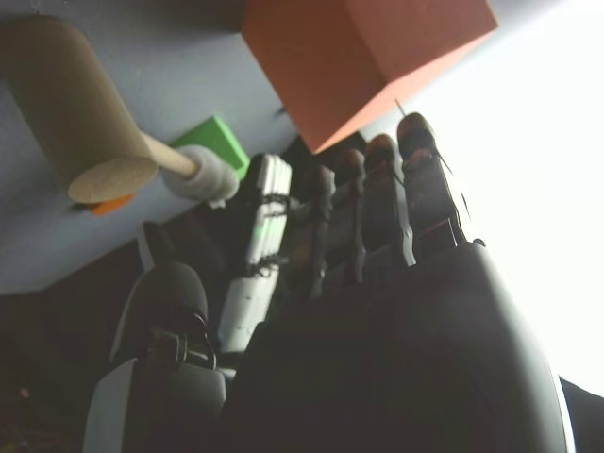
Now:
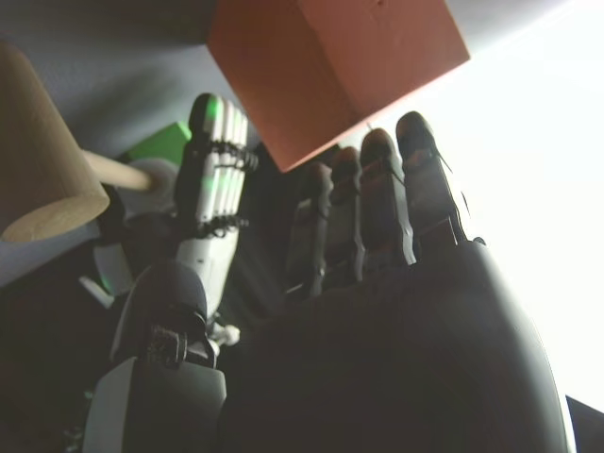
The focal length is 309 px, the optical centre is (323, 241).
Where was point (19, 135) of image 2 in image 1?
[81, 102]
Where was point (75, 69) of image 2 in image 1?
[127, 54]
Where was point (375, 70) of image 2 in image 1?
[402, 35]
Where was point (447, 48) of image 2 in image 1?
[476, 16]
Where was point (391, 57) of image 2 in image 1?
[418, 23]
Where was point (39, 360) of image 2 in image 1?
[88, 349]
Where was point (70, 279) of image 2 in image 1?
[116, 275]
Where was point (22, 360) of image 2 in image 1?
[73, 349]
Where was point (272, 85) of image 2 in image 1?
[303, 62]
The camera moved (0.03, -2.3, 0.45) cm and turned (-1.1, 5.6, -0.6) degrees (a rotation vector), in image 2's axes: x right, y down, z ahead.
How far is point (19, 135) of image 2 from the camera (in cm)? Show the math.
Match in image 1: (81, 102)
Lens distortion: too large to triangulate
Depth ≈ 11.5 cm
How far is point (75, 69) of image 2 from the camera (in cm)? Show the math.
Match in image 1: (127, 54)
Lens distortion: small
Corrected for the turn = (127, 54) rotated by (1.1, -5.6, 0.6) degrees = (81, 30)
Disparity in y = 30 - 69 = -39 px
Pixels from centre = 30 - 241 = -211 px
Depth = (focal length × move down - pixels from centre × move ahead) / disparity = (309 × (-2.3) - (-211) × 0.45) / (-39) = (-710.7 - (-94.95)) / (-39) = -615.75 / (-39) = 15.8 cm
